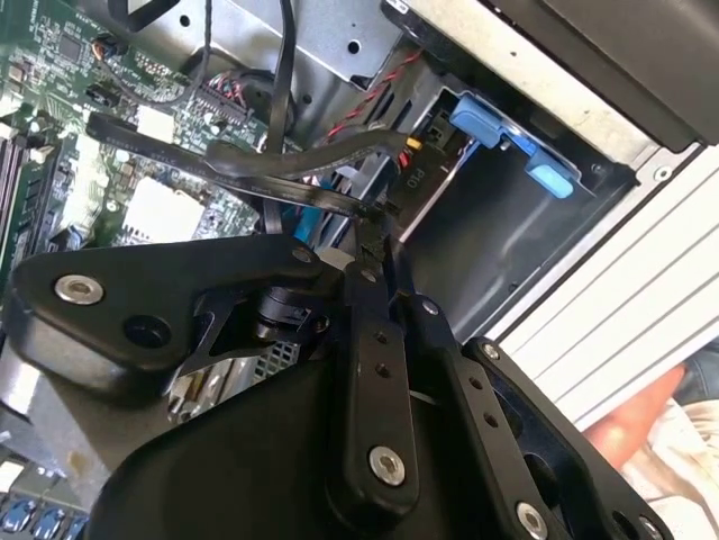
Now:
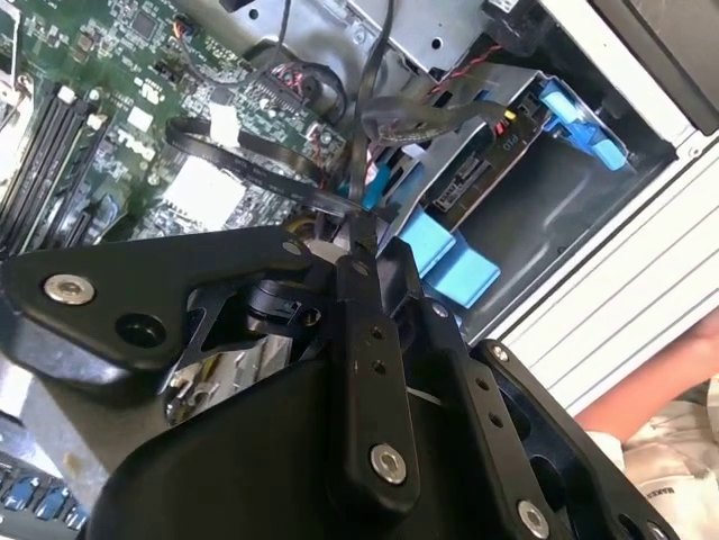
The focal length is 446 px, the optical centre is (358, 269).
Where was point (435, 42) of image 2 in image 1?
[351, 45]
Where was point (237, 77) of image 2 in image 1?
[175, 92]
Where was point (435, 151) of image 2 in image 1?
[364, 174]
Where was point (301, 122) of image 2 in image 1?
[251, 133]
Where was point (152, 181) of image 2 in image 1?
[111, 207]
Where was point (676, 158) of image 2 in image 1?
[637, 183]
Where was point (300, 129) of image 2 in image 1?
[251, 142]
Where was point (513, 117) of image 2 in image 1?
[418, 145]
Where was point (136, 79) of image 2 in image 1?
[75, 105]
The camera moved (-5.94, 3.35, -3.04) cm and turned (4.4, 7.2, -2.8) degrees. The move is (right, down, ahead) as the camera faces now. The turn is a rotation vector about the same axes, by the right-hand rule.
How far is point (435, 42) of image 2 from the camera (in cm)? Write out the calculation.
Match in image 1: (351, 45)
Lens distortion: small
With the camera's turn undone = (351, 45) rotated by (-4.4, -7.2, 2.8) degrees = (306, 83)
Disparity in x = 306 - 435 = -129 px
Pixels from centre = 306 - 358 = -52 px
Depth = (focal length * move right - pixels from centre * move ahead) / disparity = (446 * (-5.94) - (-52) * (-3.04)) / (-129) = (-2649.24 - 158.08) / (-129) = -2807.32 / (-129) = 21.8 cm
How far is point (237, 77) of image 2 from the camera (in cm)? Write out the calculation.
Match in image 1: (175, 92)
Lens distortion: small
With the camera's turn undone = (175, 92) rotated by (-4.4, -7.2, 2.8) degrees = (121, 111)
Disparity in x = 121 - 237 = -116 px
Pixels from centre = 121 - 358 = -237 px
Depth = (focal length * move right - pixels from centre * move ahead) / disparity = (446 * (-5.94) - (-237) * (-3.04)) / (-116) = (-2649.24 - 720.48) / (-116) = -3369.72 / (-116) = 29.0 cm
